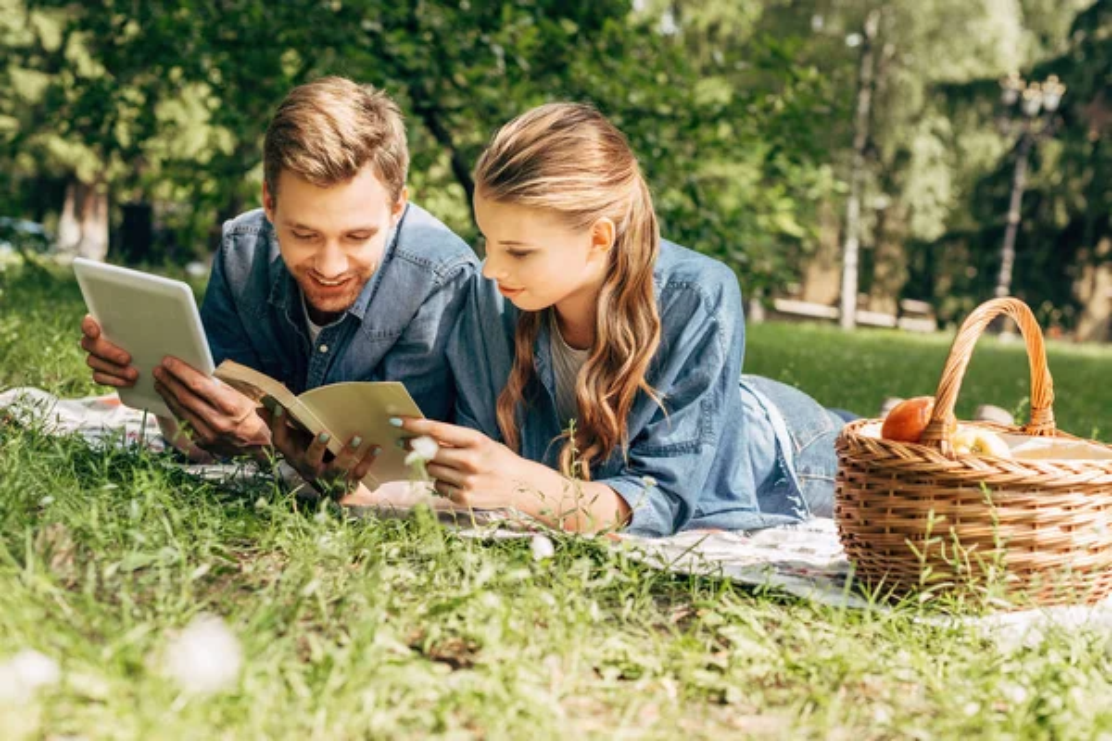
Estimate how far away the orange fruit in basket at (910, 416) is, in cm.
286.3
